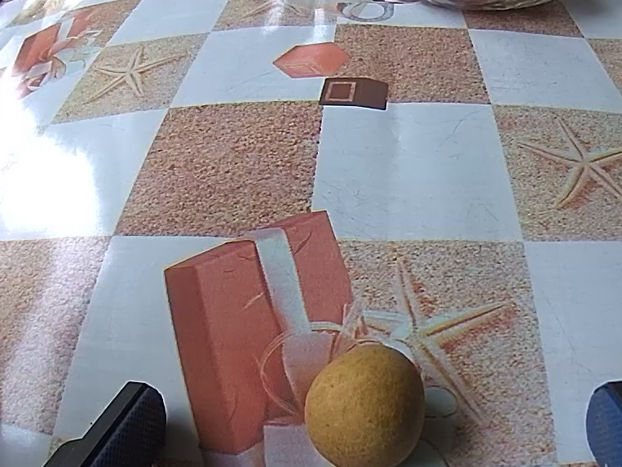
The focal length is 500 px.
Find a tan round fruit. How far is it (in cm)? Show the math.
Position in the image: (366, 402)
Opposite edges: (305, 408), (423, 408)
Apparent size = 423 - 305 = 118 px
Actual size ≈ 2.4 cm
Depth = focal length * actual size / apparent size = 500 * 2.4 / 118 = 10.2 cm
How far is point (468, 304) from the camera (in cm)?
13.2
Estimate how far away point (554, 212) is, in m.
0.15
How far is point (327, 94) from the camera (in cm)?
18.9
